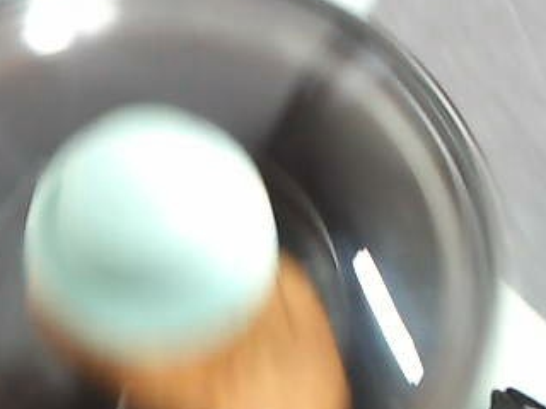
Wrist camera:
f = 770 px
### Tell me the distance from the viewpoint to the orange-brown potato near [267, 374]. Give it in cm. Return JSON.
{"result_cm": 18}

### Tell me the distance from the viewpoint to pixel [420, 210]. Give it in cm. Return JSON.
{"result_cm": 19}

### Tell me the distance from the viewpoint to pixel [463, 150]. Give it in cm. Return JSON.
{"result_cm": 19}

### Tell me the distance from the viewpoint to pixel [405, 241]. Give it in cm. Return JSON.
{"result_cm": 20}

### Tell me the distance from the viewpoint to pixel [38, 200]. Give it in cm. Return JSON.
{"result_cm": 15}

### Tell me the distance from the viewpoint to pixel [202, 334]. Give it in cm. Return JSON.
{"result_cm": 16}

